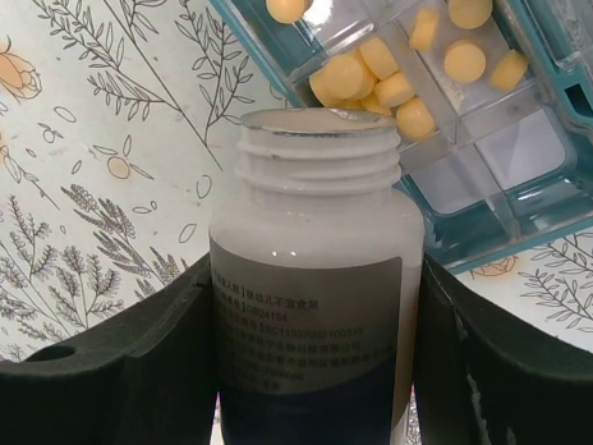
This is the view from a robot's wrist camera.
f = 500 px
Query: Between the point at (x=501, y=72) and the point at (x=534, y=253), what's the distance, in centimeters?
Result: 6.7 centimeters
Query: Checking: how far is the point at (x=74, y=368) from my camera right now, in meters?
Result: 0.064 meters
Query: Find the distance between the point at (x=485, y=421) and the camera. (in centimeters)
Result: 7.6 centimeters
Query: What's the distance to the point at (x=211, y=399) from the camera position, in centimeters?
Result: 12.2 centimeters
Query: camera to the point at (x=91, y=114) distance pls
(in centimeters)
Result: 17.6 centimeters
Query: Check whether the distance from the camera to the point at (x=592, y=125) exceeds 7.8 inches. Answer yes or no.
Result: no
